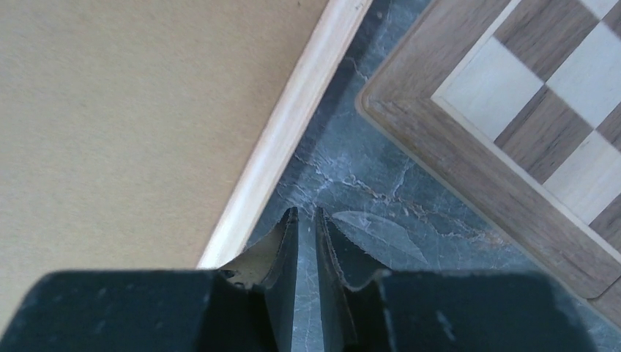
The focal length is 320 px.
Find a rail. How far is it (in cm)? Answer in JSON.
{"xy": [293, 117], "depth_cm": 14.0}
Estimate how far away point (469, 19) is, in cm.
12.3
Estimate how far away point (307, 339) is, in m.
0.175
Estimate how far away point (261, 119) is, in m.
0.150
